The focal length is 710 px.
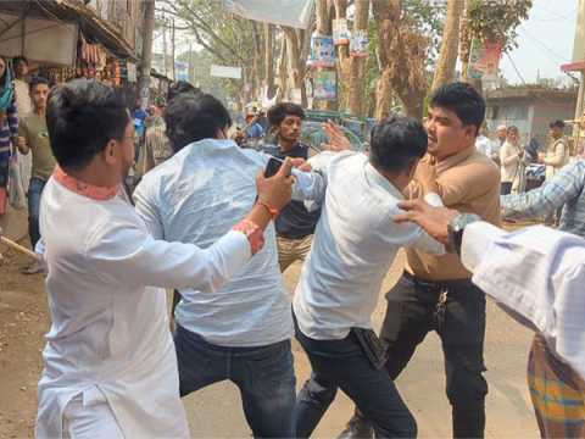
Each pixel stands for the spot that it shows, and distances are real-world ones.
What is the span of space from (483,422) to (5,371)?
9.26ft

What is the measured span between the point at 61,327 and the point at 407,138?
1.50 m

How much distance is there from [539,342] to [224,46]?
35545 millimetres

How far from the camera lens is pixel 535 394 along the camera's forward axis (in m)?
2.48

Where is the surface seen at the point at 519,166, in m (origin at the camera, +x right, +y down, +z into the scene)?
(3.76, -0.88, 11.87)

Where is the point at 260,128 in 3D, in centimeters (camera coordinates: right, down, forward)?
(-52, -145, 1129)

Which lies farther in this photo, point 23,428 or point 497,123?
point 497,123

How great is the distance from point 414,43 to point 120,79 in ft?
25.2

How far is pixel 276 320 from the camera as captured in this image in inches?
101

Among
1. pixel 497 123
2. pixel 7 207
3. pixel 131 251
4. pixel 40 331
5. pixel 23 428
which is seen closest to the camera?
pixel 131 251

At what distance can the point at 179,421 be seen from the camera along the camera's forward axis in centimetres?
201

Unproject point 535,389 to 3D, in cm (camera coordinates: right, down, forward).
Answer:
(84, 59, 249)

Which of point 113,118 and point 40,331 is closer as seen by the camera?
point 113,118

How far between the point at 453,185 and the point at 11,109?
5403mm

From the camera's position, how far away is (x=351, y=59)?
12.3m

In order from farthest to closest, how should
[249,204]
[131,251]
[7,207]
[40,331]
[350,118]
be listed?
[350,118]
[7,207]
[40,331]
[249,204]
[131,251]

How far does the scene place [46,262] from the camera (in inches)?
73.6

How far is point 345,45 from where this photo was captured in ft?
40.9

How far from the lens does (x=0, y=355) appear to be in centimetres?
451

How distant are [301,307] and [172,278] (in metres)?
1.24

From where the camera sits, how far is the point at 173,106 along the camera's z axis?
2732mm

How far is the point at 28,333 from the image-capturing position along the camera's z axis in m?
4.96

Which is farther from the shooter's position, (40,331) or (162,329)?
(40,331)
